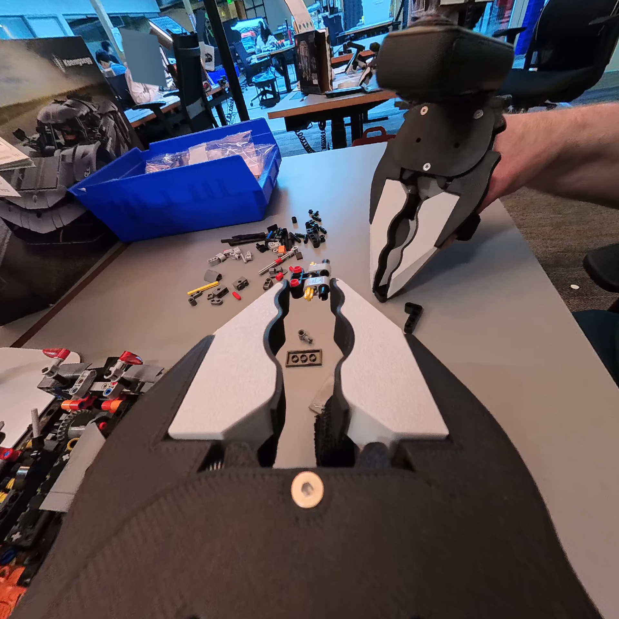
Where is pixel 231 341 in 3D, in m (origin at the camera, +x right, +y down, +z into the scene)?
(-0.027, 0.011, 0.090)

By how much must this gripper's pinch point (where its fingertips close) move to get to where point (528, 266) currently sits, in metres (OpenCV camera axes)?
(0.216, -0.027, 0.105)

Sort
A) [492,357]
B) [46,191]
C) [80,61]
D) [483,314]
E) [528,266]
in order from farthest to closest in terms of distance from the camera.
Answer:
[80,61] → [46,191] → [528,266] → [483,314] → [492,357]

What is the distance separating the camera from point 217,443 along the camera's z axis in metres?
0.062

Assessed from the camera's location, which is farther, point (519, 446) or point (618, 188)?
point (618, 188)

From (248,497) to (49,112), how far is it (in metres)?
0.593

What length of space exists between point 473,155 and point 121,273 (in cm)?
46.0

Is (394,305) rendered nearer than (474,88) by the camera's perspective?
No

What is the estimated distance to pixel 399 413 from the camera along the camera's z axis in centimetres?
6.7

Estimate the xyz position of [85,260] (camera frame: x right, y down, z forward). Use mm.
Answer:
(-361, -80, 419)

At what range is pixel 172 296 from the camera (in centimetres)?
33.4

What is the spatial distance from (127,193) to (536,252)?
1628 millimetres

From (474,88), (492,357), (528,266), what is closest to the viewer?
(474,88)

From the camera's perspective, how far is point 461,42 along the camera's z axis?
0.413ft

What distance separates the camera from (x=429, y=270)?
0.278m

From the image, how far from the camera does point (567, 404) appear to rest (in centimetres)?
17.1

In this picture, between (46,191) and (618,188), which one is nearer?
(618,188)

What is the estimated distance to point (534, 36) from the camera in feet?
5.481

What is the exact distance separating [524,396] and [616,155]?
8.73 inches

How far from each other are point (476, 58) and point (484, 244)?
0.193 metres

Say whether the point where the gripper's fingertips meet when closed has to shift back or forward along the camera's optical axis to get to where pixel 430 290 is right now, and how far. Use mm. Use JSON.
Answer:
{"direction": "forward", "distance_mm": 107}

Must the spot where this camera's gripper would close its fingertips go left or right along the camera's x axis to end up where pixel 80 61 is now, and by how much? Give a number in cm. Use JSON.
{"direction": "left", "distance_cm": 38.0}

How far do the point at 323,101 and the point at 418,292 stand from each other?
1.539 meters

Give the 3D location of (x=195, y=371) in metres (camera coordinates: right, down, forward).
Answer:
(-0.035, 0.019, 0.079)

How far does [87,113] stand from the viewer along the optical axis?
0.435 metres

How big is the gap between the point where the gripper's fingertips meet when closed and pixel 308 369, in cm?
10.0

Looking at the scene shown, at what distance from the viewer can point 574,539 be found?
5.14 inches
